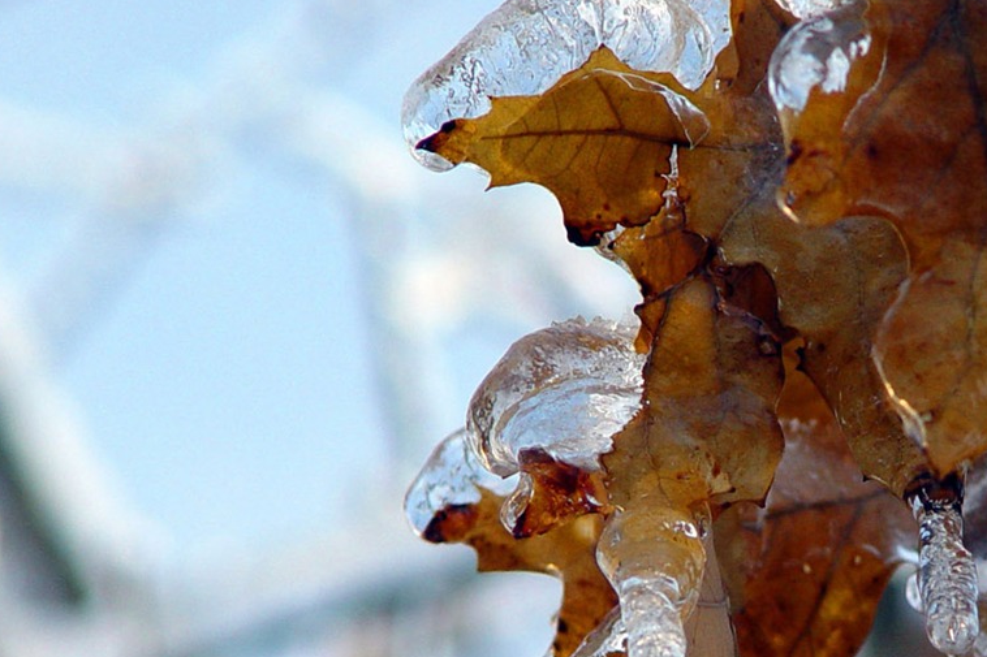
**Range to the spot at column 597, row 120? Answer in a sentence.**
The spot at column 597, row 120 sits 35.1 centimeters from the camera.

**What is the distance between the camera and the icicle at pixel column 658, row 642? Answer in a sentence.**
The z-distance from the camera to the icicle at pixel column 658, row 642 is 33.2 centimeters.

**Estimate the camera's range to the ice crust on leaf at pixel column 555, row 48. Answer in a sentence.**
Looking through the camera, the ice crust on leaf at pixel column 555, row 48 is about 36.1 centimeters away.

